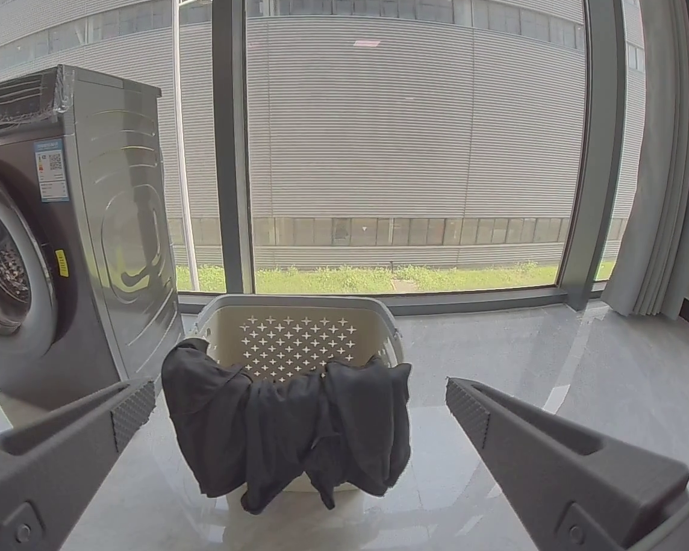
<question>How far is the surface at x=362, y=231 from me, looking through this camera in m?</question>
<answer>1.188 m</answer>
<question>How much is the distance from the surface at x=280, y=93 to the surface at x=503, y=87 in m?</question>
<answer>0.839 m</answer>
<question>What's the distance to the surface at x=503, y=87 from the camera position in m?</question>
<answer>1.006 m</answer>
